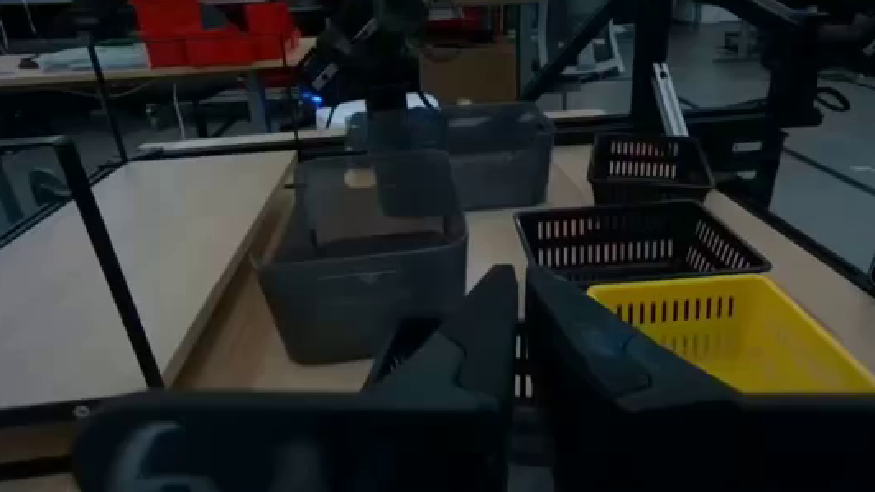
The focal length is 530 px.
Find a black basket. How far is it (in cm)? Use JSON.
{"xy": [634, 242], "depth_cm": 44.7}
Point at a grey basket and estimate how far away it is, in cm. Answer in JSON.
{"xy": [367, 269], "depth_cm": 32.3}
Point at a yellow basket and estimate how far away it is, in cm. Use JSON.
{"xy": [726, 320], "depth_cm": 33.3}
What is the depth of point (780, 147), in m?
0.794
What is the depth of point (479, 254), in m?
0.481
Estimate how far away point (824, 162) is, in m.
2.944
